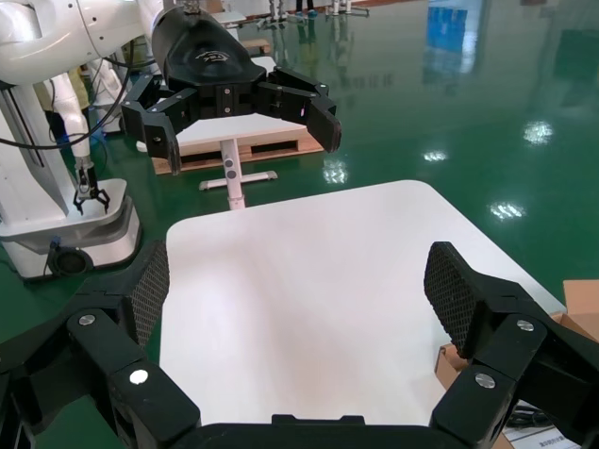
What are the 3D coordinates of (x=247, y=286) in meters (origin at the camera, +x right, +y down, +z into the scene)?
(-0.086, 0.102, 0.673)

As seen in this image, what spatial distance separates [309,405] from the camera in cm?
50.2

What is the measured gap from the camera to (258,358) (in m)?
0.557

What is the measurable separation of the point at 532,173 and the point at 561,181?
0.446 ft

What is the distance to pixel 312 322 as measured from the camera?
611mm

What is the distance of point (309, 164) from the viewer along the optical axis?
2.449 m

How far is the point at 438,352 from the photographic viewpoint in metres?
0.570

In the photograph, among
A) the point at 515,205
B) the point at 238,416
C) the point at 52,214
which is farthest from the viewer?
the point at 515,205

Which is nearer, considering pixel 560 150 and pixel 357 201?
pixel 357 201

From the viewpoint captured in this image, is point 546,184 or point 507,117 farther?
point 507,117

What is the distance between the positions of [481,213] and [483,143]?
0.770 m

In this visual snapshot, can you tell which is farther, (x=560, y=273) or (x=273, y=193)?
(x=273, y=193)

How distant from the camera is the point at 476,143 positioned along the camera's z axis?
8.222 ft

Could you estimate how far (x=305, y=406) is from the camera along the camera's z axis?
0.501 m

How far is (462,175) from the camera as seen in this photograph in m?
2.203

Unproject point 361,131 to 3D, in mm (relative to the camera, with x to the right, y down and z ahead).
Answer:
(403, -608, 2730)

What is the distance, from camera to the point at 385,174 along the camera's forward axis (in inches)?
89.69

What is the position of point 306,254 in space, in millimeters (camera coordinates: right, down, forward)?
(11, 54, 742)

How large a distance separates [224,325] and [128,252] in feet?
4.250

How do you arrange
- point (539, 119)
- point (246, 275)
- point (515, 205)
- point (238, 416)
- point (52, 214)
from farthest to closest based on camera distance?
point (539, 119), point (515, 205), point (52, 214), point (246, 275), point (238, 416)

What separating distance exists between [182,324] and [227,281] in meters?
0.108

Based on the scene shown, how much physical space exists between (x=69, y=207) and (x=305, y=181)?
47.55 inches

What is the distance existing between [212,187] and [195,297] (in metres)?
1.771
